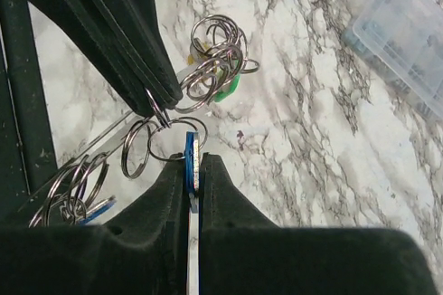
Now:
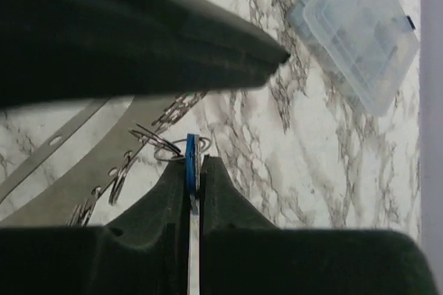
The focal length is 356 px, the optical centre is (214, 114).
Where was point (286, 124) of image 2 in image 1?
[354, 127]
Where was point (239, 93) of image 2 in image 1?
[305, 97]
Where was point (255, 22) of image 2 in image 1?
[313, 42]
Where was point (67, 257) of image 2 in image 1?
on the gripper
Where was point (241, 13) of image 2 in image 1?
[300, 35]
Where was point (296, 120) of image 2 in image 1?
[363, 124]
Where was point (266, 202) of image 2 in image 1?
[343, 198]
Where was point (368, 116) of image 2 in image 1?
out of view
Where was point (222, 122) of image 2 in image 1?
[293, 120]
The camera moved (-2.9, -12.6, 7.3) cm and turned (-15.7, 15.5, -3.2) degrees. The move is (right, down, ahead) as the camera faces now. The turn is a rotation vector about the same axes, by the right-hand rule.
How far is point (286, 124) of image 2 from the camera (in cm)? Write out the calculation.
Match in image 1: (354, 127)
Lens distortion: small
Without the rotation = (354, 127) rotated by (15.7, -15.5, 3.2) degrees = (255, 35)
Parallax in y = 35 − 124 = -89 px
Pixels from centre = 35 − 114 = -79 px
Depth = (focal length × move down − pixels from centre × move ahead) ÷ parallax = (356 × (-12.6) − (-79) × 7.3) ÷ (-89) = (-4485.6 − (-576.7)) ÷ (-89) = -3908.9 ÷ (-89) = 43.9 cm
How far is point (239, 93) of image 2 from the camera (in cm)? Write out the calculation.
Match in image 1: (305, 97)
Lens distortion: small
Without the rotation = (305, 97) rotated by (15.7, -15.5, 3.2) degrees = (212, 0)
Parallax in y = 0 − 93 = -93 px
Pixels from centre = 0 − 114 = -114 px
Depth = (focal length × move down − pixels from centre × move ahead) ÷ parallax = (356 × (-12.6) − (-114) × 7.3) ÷ (-93) = (-4485.6 − (-832.2)) ÷ (-93) = -3653.4 ÷ (-93) = 39.3 cm
